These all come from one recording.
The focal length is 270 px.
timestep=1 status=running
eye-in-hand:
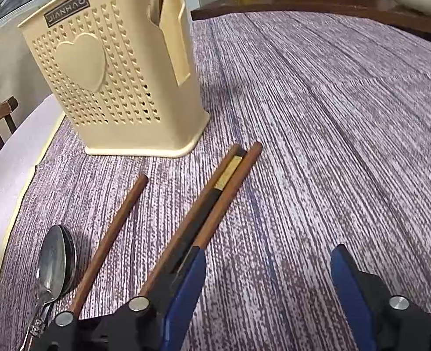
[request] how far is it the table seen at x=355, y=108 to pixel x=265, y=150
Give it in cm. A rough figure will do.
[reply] Pixel x=265, y=150 lies at a distance from the table seen at x=355, y=108 of about 10 centimetres.
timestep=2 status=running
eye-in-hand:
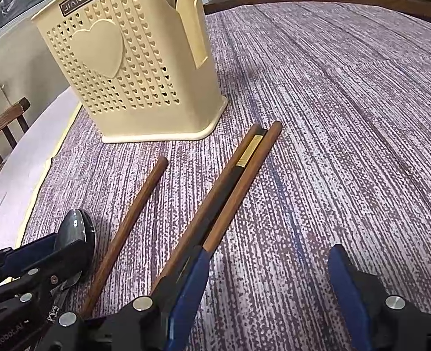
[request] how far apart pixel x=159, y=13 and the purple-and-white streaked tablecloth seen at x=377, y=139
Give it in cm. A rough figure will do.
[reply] Measured in 3D, the distance from pixel x=159, y=13 to the purple-and-white streaked tablecloth seen at x=377, y=139 is 17 centimetres.
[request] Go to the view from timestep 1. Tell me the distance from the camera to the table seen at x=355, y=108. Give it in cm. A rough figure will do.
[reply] The camera sees the table seen at x=355, y=108 at a depth of 22 centimetres.
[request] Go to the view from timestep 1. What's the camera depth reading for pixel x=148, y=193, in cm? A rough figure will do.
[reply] Pixel x=148, y=193 sits 20 centimetres from the camera.
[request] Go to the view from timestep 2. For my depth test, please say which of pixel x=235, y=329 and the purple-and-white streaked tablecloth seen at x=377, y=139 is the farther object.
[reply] Checking pixel x=235, y=329 against the purple-and-white streaked tablecloth seen at x=377, y=139, the farther from the camera turns out to be the purple-and-white streaked tablecloth seen at x=377, y=139.
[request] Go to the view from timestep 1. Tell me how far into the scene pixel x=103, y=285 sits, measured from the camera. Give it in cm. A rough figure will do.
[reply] The depth of pixel x=103, y=285 is 15 centimetres.
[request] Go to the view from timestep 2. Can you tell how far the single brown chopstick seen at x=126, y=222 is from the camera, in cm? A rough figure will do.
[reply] The single brown chopstick seen at x=126, y=222 lies at roughly 18 centimetres from the camera.
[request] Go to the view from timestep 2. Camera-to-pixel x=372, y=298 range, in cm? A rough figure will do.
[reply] Relative to the camera, pixel x=372, y=298 sits at a depth of 7 centimetres.
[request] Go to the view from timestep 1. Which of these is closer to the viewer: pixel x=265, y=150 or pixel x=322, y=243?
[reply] Of pixel x=265, y=150 and pixel x=322, y=243, nearest the camera position is pixel x=322, y=243.
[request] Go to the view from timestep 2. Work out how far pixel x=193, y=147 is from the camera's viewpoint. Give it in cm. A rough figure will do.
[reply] The camera depth at pixel x=193, y=147 is 22 centimetres.
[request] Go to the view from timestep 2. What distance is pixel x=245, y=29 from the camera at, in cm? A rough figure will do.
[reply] The depth of pixel x=245, y=29 is 41 centimetres.
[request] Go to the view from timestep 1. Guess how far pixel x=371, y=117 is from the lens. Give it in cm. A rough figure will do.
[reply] The range from the camera to pixel x=371, y=117 is 20 centimetres.
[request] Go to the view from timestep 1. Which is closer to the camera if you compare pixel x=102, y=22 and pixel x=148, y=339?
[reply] Comparing how far pixel x=102, y=22 and pixel x=148, y=339 are from the camera, the nearer is pixel x=148, y=339.
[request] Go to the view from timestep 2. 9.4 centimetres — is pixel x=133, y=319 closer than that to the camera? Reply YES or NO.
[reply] YES
